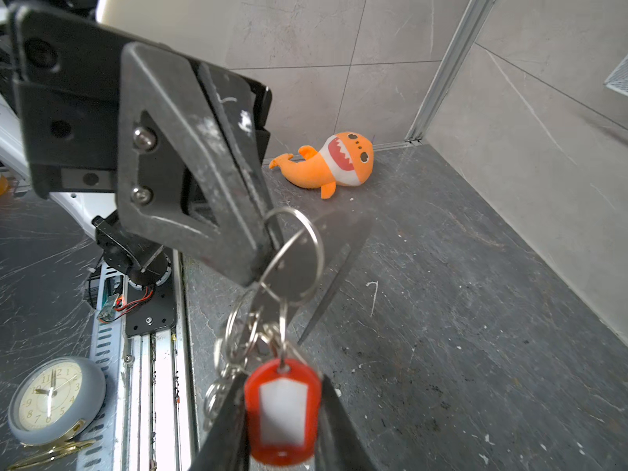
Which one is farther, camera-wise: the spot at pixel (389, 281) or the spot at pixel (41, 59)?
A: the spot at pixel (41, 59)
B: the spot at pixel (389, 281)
B
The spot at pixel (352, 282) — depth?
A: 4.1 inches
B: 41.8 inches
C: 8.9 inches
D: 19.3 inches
D
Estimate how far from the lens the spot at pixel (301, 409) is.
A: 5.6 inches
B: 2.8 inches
B
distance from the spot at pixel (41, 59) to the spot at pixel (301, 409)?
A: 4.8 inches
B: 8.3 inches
A
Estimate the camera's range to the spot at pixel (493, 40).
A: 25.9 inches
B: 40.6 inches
A
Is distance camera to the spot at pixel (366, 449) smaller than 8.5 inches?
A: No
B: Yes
A
